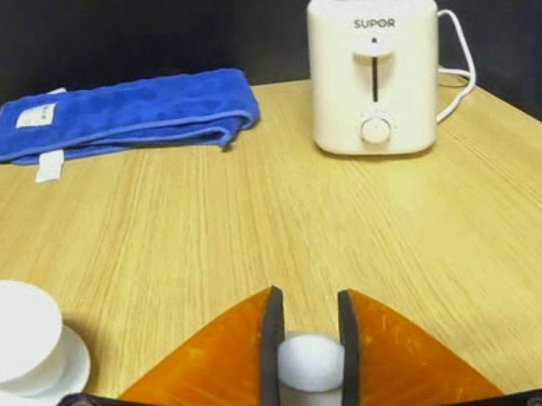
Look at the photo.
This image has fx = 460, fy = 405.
which farther point <302, 158> vs the cream toaster: Point <302, 158>.
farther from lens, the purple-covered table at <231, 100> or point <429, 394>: No purple-covered table in this image.
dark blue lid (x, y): No dark blue lid visible.
depth of point <132, 46>: 599 millimetres.
the wooden table at <523, 254>–point <501, 263> distance: 21 millimetres.
